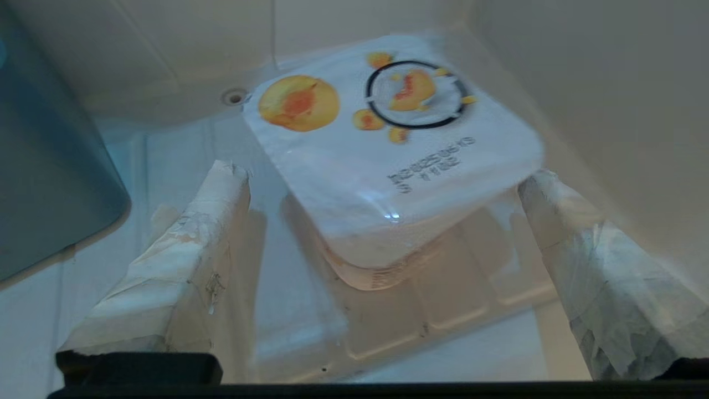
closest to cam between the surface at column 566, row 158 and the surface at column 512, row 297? surface at column 512, row 297
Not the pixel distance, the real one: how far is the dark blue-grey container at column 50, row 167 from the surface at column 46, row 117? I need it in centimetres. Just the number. 1.6
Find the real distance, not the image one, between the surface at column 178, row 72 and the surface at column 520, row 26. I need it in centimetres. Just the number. 17.0
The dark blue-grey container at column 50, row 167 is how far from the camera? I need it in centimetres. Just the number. 11.5
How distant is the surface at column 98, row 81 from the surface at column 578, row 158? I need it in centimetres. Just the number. 23.1
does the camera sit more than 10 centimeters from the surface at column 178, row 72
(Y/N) Y
